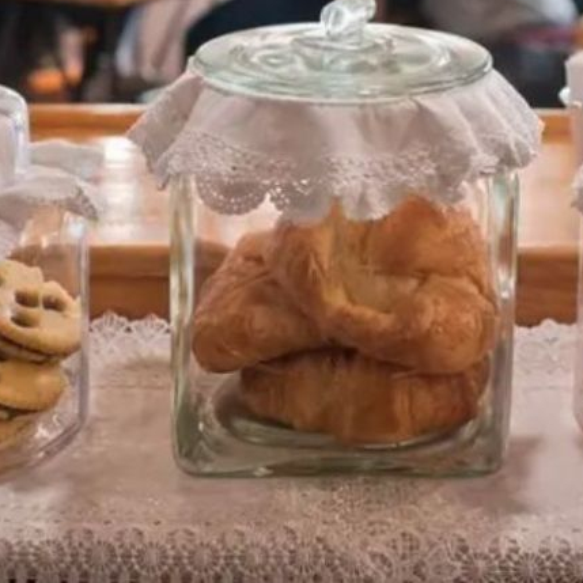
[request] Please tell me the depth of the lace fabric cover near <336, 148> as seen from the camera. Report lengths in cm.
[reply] about 160.7 cm
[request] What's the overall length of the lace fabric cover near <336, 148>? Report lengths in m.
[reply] about 0.234 m
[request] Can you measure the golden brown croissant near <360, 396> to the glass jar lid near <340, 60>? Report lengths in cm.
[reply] about 20.4 cm
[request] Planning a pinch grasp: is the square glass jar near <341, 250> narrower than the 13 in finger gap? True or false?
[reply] true
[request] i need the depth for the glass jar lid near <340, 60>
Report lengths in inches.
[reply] about 66.1 in
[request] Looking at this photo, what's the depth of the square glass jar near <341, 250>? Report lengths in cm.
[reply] about 167.0 cm
